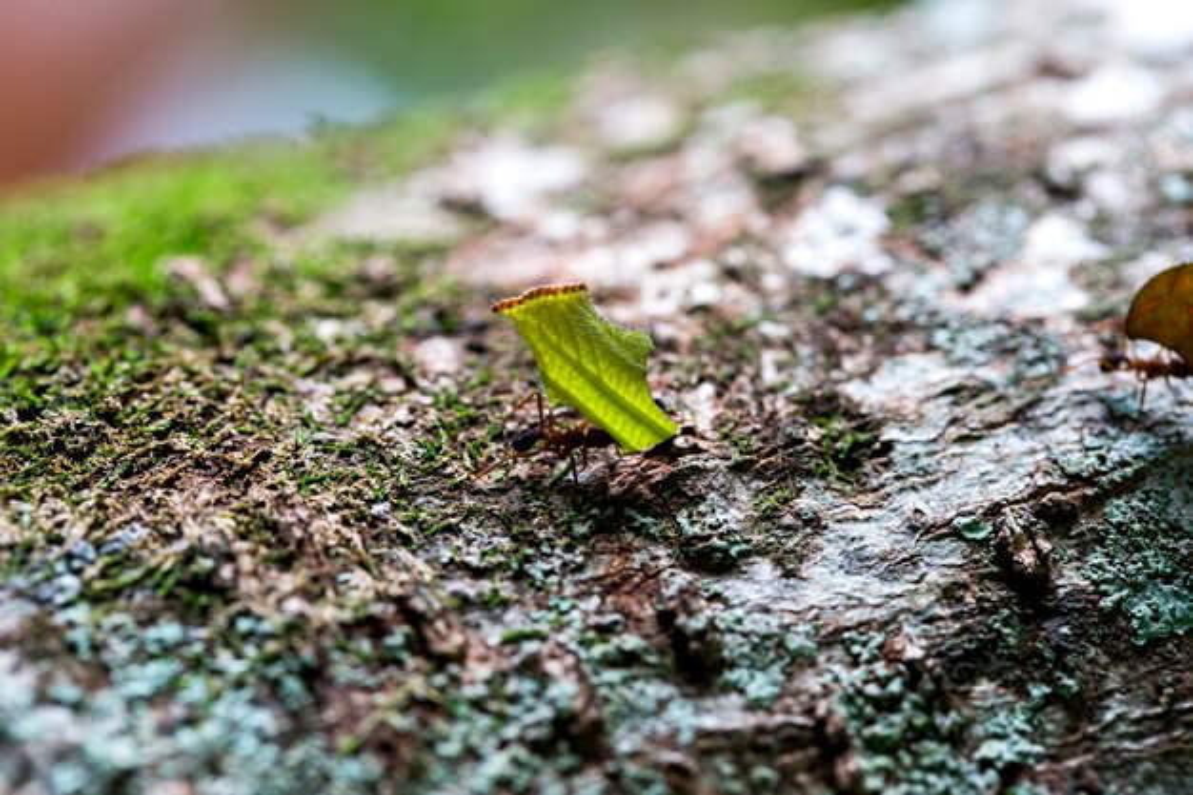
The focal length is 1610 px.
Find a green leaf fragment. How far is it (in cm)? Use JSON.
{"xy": [589, 363], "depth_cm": 10.3}
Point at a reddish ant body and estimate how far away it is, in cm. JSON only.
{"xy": [553, 439], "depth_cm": 10.6}
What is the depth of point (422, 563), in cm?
9.8
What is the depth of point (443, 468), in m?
0.107
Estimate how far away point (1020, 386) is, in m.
0.115
